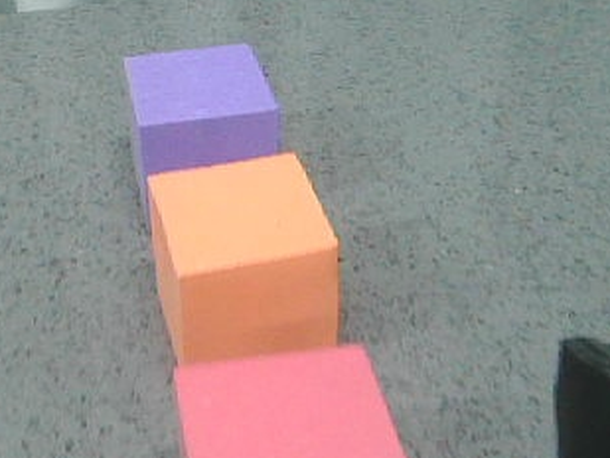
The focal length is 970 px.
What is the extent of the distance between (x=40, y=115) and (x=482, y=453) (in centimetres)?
29.4

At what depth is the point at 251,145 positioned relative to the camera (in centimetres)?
42.0

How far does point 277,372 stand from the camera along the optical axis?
294 millimetres

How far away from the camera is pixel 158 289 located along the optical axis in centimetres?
39.9

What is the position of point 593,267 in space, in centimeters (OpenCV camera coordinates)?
(12.3, 1.6, 42.9)

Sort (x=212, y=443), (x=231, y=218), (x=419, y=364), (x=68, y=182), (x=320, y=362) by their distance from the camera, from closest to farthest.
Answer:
(x=212, y=443) → (x=320, y=362) → (x=231, y=218) → (x=419, y=364) → (x=68, y=182)

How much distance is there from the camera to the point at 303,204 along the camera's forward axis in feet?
1.169

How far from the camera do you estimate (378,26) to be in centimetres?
59.5

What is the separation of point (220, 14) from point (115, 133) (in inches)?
5.59

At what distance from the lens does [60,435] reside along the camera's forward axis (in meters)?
0.349

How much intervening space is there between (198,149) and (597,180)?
0.642ft

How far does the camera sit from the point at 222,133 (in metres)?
0.412

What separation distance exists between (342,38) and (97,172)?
188mm

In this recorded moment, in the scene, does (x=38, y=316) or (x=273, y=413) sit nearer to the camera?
(x=273, y=413)

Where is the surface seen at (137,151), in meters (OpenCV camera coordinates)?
(-0.075, -0.035, 0.426)

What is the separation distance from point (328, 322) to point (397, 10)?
0.308 metres

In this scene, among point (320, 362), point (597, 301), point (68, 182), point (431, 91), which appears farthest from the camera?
point (431, 91)

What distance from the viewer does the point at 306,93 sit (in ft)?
1.749

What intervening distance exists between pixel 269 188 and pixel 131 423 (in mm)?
101

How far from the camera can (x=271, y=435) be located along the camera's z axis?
277mm

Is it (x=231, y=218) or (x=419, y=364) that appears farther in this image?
(x=419, y=364)

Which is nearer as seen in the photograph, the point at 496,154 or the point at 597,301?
the point at 597,301

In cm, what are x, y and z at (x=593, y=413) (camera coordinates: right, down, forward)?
(2.9, 1.8, 10.1)
